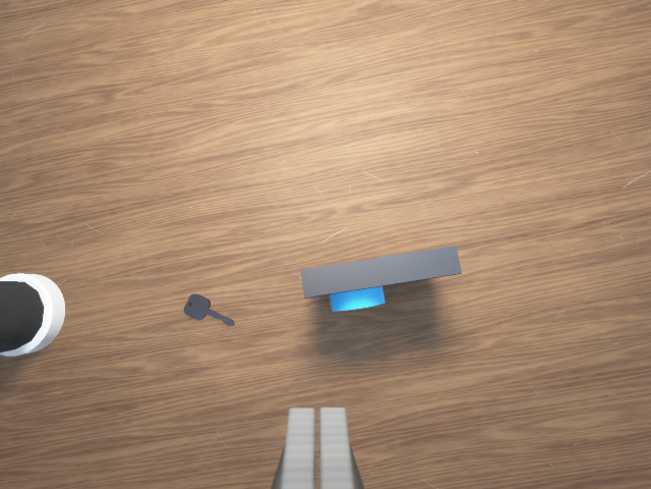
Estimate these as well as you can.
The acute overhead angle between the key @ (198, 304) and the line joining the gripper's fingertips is 25°.
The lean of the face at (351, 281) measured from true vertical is 90°.
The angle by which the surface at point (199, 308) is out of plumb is 90°.
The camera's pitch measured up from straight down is 7°.
